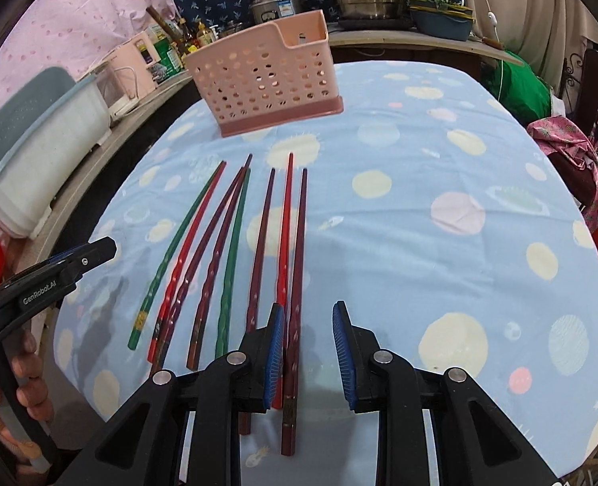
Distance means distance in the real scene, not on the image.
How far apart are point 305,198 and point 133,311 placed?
20.3cm

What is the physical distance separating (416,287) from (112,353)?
0.918 ft

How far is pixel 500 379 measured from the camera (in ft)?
0.315

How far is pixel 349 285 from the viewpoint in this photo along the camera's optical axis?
0.163m

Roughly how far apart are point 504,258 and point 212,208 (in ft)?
0.890

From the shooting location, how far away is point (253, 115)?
308mm

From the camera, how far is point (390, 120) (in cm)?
25.9

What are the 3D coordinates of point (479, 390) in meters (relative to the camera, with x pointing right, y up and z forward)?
(0.056, -0.046, 0.051)

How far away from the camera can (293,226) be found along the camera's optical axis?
0.671 ft

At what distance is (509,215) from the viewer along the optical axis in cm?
15.3

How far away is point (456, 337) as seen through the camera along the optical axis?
12.2cm

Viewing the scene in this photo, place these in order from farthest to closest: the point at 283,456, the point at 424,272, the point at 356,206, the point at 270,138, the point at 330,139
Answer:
the point at 270,138 → the point at 330,139 → the point at 356,206 → the point at 424,272 → the point at 283,456

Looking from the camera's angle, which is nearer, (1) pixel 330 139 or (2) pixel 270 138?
(1) pixel 330 139

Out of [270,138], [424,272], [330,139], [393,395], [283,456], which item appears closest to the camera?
[393,395]

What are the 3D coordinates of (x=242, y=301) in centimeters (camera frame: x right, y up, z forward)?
(-4.2, -4.3, 17.7)

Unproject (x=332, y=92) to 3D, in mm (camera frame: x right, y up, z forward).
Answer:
(41, 196, 276)

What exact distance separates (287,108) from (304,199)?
0.165m

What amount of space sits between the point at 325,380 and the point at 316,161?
0.202m

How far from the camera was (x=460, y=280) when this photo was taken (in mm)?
141

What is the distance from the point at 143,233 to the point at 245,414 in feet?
0.792

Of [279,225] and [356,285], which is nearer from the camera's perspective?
[356,285]

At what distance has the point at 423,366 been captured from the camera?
119mm

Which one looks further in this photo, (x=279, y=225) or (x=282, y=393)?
(x=279, y=225)
